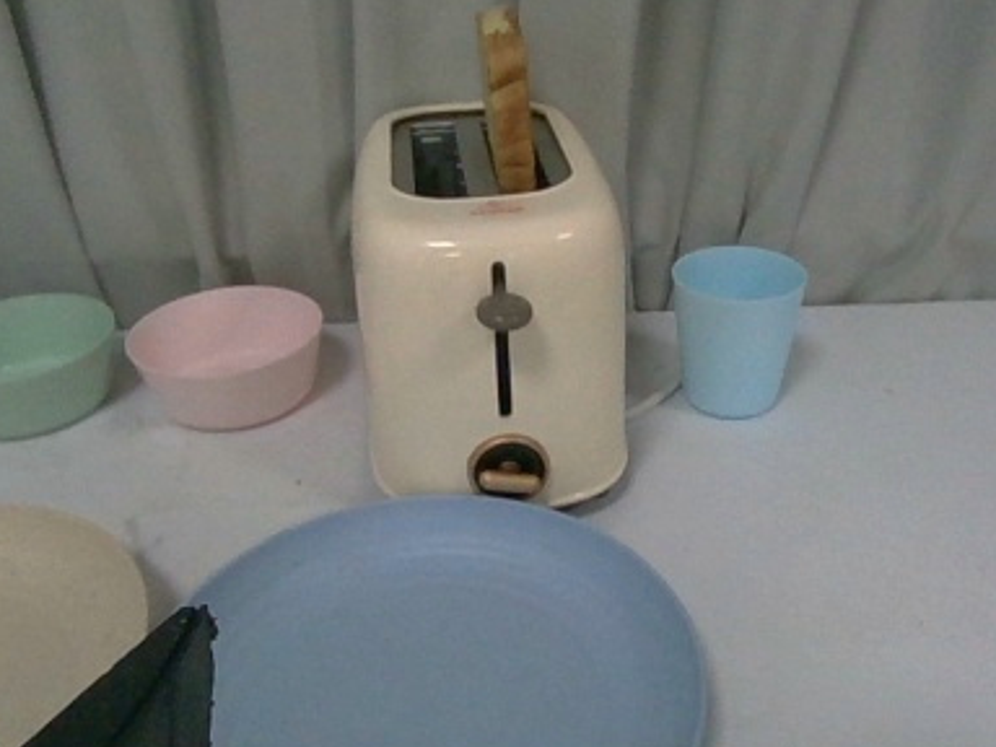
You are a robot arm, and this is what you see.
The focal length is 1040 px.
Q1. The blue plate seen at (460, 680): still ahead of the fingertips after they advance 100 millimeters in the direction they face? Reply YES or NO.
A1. YES.

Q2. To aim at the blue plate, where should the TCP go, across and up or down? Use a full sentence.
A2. The end effector points straight at the blue plate after shifting 30 millimeters to the left and 261 millimeters down.

